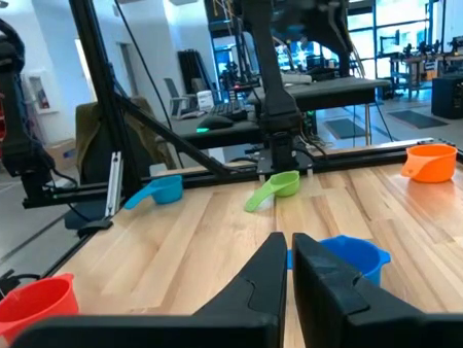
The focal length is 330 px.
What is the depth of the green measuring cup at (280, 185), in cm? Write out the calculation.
Real size ≈ 11.0 cm
Opposite edges: (249, 199), (299, 178)
Apparent size = √((299 − 249)² + (199 − 178)²) = 54 px
Depth = focal length × real size / apparent size = 330 × 11.0 / 54 = 67.2 cm
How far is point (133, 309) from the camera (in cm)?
39.1
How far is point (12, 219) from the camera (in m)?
3.29
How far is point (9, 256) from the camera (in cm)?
252.9
